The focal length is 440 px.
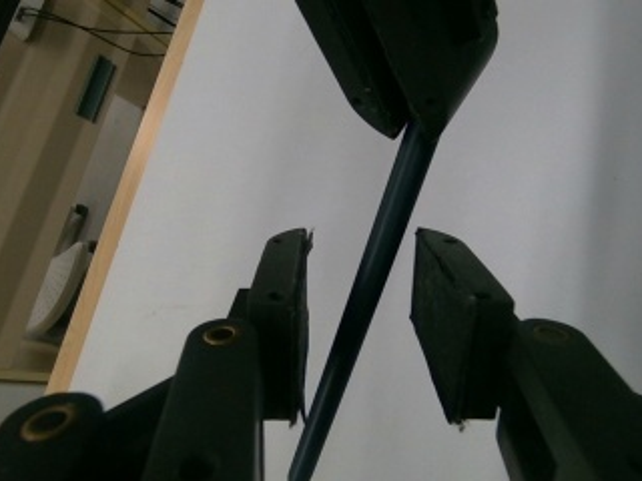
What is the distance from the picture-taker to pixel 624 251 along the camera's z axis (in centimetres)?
16.0

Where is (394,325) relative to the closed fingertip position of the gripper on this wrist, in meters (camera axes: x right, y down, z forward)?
(0.026, 0.033, 0.095)

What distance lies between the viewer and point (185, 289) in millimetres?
322

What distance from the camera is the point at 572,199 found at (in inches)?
6.96

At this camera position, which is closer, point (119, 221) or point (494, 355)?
point (494, 355)

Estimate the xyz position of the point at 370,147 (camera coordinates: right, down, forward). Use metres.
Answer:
(0.028, -0.054, 0.253)

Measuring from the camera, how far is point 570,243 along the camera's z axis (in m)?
0.17

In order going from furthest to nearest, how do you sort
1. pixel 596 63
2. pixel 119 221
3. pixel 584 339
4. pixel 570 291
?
pixel 119 221, pixel 596 63, pixel 570 291, pixel 584 339

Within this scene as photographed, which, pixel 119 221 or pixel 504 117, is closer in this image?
pixel 504 117

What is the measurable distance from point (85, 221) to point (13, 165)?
0.81 meters

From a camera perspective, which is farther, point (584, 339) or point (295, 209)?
point (295, 209)

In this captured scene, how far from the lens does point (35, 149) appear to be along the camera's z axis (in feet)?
4.20

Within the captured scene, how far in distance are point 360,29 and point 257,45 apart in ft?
1.04

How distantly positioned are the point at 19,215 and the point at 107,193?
716mm

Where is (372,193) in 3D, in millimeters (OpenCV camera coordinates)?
(28, -26, 242)

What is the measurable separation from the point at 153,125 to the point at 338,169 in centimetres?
32.3

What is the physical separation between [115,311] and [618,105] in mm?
379

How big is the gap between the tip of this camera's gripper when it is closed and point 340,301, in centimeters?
12.1

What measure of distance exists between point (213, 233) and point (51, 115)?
1287mm

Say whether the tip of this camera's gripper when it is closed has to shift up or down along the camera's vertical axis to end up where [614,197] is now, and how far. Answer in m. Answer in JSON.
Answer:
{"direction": "up", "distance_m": 0.024}

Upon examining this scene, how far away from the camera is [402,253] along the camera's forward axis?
8.60 inches

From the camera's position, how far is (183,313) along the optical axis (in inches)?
12.41

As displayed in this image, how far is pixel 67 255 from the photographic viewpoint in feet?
5.73

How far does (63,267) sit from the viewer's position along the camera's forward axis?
1714 mm

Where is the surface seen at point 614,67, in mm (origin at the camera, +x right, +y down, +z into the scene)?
(123, -73, 182)

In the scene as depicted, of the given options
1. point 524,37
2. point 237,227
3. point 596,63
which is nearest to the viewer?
point 596,63

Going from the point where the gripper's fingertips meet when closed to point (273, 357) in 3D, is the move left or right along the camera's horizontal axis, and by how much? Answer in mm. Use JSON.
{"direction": "left", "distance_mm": 17}
